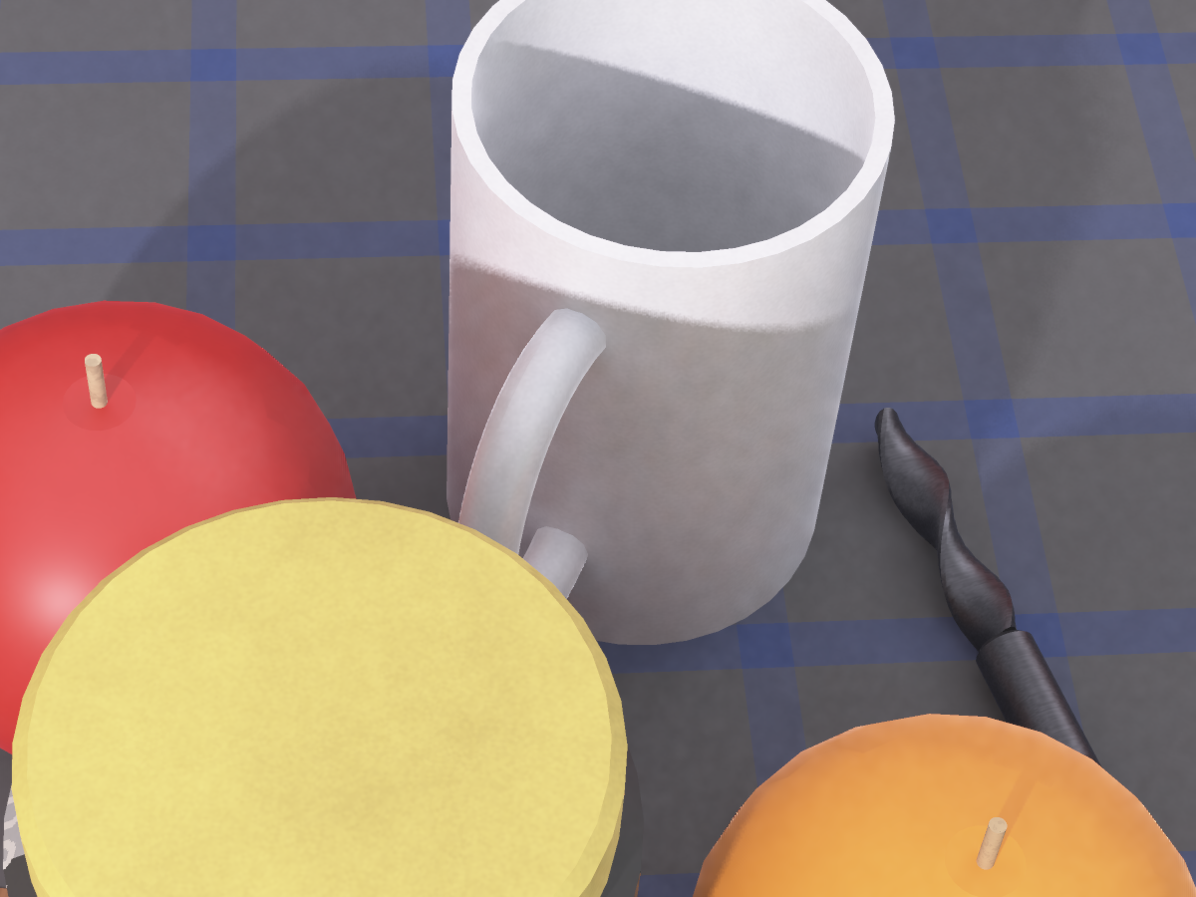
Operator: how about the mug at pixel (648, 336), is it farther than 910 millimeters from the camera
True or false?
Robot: False
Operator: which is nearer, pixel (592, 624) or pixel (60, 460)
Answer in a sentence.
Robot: I'd say pixel (60, 460).
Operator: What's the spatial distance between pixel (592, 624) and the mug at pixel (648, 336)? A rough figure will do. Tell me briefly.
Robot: 81 millimeters
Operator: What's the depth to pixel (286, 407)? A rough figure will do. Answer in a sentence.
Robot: Pixel (286, 407) sits about 428 millimeters away.
